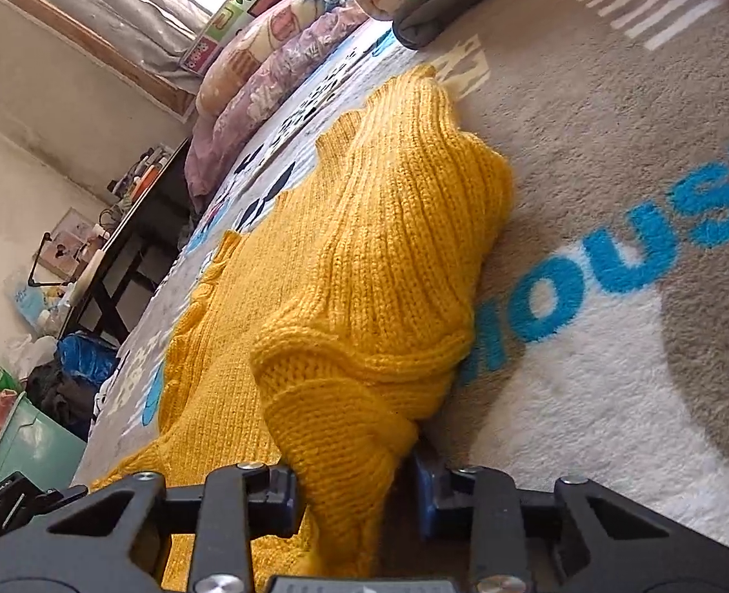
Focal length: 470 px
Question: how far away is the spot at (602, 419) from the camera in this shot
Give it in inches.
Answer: Somewhere near 4 in.

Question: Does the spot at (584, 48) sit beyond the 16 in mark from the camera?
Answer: Nope.

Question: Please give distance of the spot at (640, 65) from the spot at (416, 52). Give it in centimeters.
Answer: Estimated: 33 cm.

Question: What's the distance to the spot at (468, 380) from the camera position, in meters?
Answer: Around 0.14 m.

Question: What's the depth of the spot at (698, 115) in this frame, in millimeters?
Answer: 122 mm.

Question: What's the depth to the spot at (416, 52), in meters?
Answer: Roughly 0.45 m.

